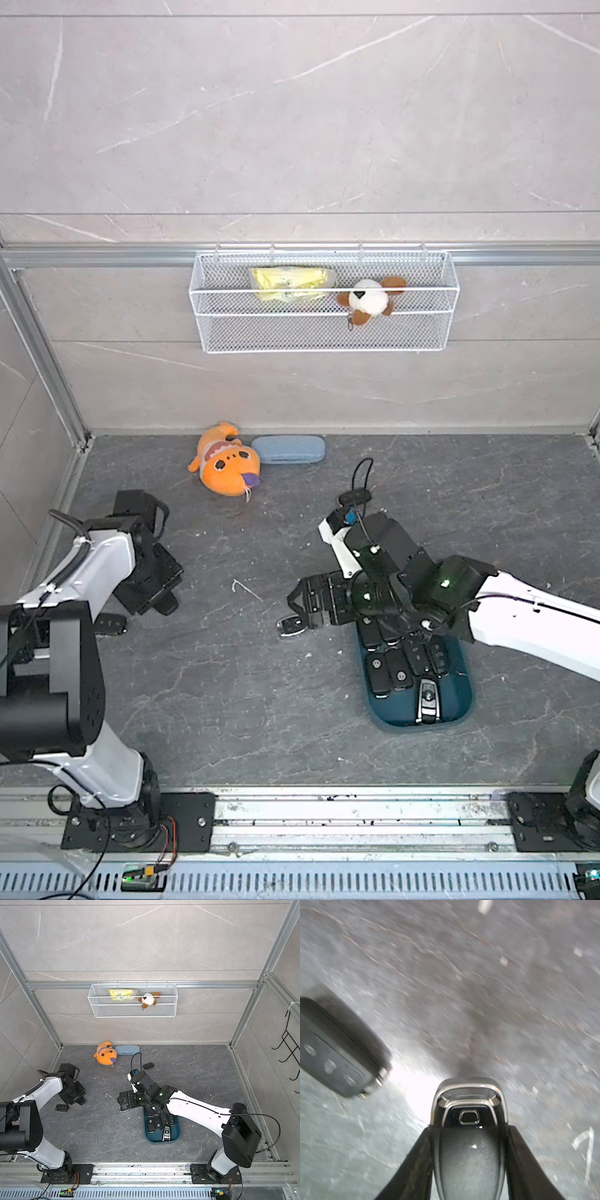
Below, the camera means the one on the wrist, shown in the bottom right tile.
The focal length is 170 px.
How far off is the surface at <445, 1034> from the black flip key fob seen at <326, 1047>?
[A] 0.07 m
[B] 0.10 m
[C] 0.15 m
[A]

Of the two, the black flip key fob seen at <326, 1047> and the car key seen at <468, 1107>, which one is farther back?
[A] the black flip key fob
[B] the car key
[A]

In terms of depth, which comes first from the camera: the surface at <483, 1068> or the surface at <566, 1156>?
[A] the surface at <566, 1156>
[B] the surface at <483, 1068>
[B]

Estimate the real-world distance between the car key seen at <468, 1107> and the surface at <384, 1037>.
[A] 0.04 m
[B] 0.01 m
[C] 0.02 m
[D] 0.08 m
[D]

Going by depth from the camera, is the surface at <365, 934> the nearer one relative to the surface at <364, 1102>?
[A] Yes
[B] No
[A]

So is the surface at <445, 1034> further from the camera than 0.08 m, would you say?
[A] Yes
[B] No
[A]

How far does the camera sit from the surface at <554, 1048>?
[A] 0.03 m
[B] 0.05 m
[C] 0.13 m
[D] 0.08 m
[C]

